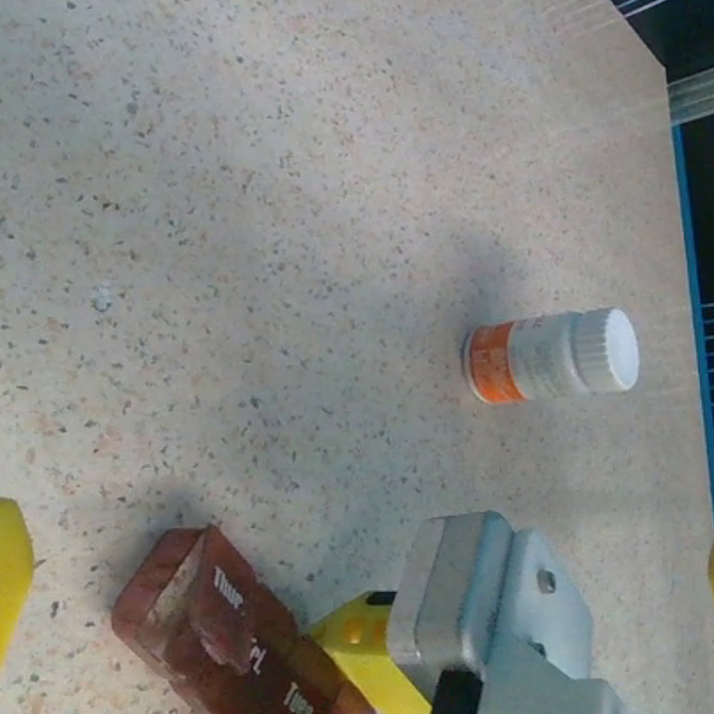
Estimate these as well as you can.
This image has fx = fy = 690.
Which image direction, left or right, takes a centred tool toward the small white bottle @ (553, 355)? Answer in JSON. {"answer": "right"}
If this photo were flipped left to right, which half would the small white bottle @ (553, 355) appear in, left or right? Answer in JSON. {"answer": "left"}
